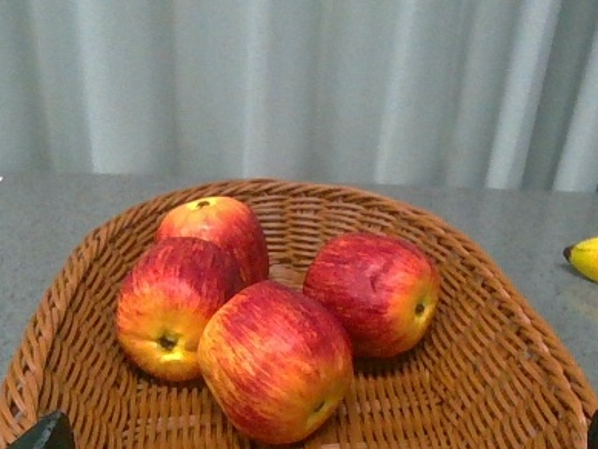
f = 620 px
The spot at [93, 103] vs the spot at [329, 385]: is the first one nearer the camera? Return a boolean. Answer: False
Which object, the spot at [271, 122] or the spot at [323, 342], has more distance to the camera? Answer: spot at [271, 122]
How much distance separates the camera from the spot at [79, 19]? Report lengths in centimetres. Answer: 59.8
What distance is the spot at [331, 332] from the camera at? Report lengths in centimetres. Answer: 27.1
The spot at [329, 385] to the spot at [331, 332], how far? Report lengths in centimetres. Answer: 2.3
